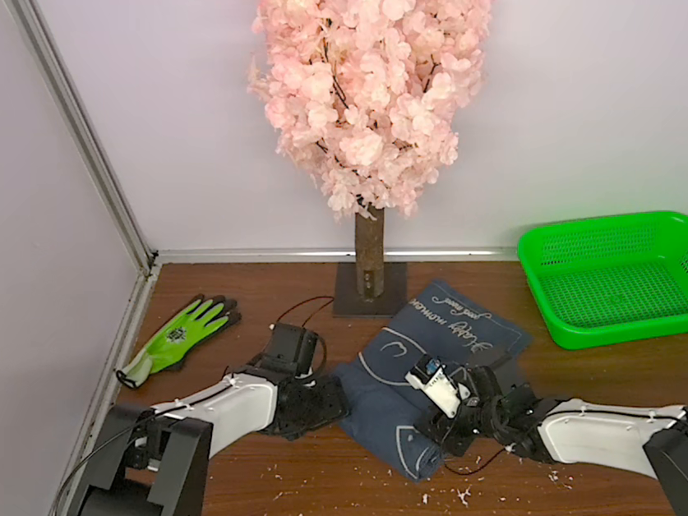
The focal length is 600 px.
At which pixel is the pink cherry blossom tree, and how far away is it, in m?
(362, 43), 0.680 m
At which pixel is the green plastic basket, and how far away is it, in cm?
(635, 277), 118.6 cm
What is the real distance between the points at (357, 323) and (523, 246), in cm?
34.9
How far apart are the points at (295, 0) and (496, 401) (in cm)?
54.2
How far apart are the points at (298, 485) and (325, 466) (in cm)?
5.1
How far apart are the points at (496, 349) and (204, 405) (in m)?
0.384
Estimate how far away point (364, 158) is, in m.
0.747
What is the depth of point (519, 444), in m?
0.719
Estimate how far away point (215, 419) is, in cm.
57.1
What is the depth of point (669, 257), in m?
1.194
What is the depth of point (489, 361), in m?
0.760
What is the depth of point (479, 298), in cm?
116.2
